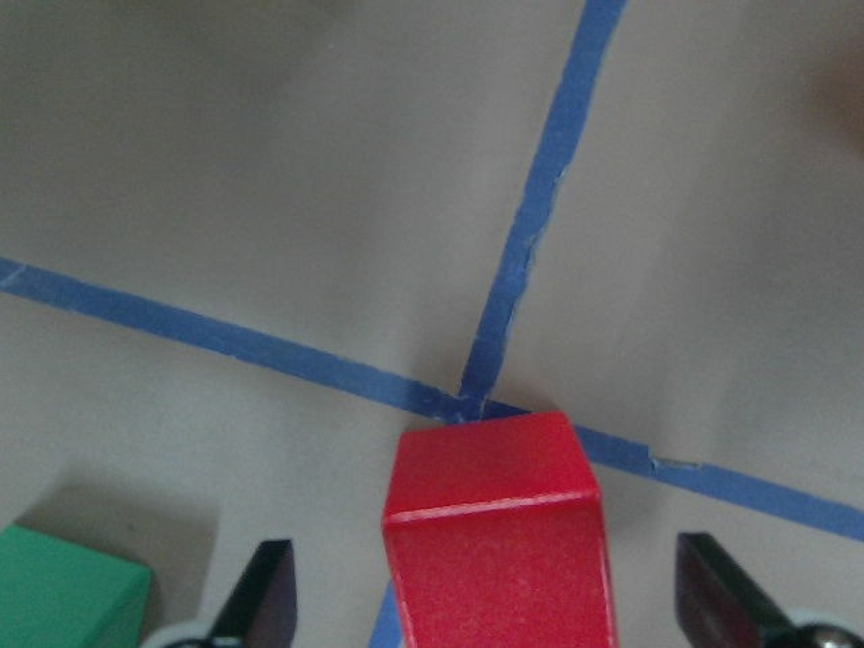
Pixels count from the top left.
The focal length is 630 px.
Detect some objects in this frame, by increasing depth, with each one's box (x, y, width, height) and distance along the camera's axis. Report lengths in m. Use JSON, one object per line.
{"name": "red cube", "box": [383, 412, 234, 236], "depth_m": 0.139}
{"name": "green cube", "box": [0, 526, 150, 122], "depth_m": 0.179}

